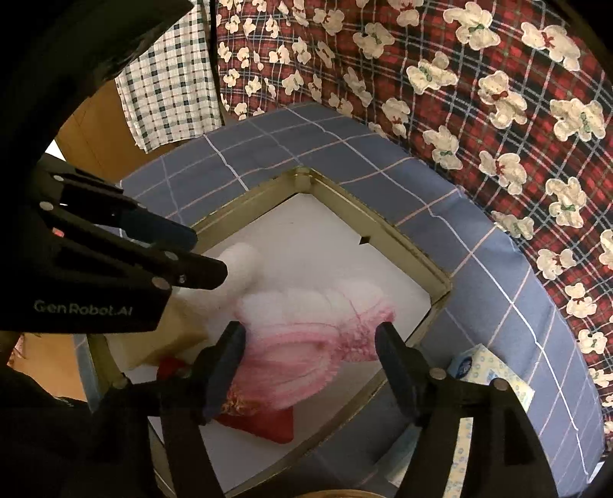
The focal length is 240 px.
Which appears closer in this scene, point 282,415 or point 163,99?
point 282,415

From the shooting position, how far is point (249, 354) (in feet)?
0.386

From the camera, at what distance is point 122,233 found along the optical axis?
0.821ft

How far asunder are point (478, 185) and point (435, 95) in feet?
0.477

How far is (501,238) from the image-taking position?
26.4 centimetres

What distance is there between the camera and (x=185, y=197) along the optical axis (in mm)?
282

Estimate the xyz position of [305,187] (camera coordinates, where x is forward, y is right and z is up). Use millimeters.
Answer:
(264, -5, 88)

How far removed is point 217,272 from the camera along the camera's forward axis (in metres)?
0.128

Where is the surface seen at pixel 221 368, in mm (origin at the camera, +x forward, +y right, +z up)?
(82, -35, -42)

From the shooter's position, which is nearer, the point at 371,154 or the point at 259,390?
the point at 259,390

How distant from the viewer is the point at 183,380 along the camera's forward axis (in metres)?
0.068

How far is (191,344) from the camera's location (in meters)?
0.160

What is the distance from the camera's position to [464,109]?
0.208 meters

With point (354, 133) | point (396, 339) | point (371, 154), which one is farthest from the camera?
point (354, 133)

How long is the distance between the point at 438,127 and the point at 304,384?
35.9 cm

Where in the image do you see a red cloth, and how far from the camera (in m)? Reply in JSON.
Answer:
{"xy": [267, 425], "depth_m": 0.121}

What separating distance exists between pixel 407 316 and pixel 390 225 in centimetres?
8.5

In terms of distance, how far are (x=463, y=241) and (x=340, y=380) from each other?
232mm
